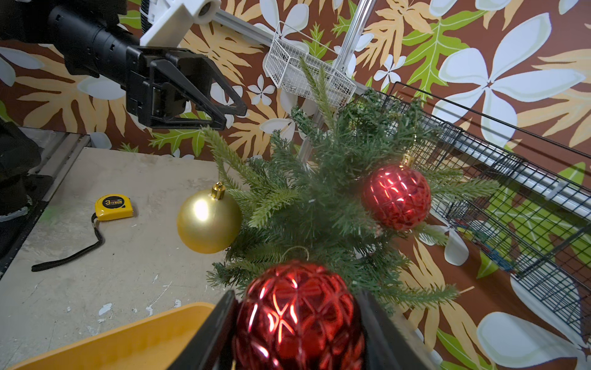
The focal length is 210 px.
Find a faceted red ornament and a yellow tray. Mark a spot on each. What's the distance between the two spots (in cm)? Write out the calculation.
Faceted red ornament: at (298, 324), depth ≈ 6.9 cm
Yellow tray: at (144, 344), depth ≈ 29.2 cm
Difference across the image ≈ 27.0 cm
Depth difference = 29.2 - 6.9 = 22.3 cm
Distance = sqrt(difference across the image^2 + depth difference^2) = sqrt(27.0^2 + 22.3^2) = 35.0 cm
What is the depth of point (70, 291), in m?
0.32
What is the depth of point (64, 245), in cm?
36.1
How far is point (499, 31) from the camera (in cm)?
41.2
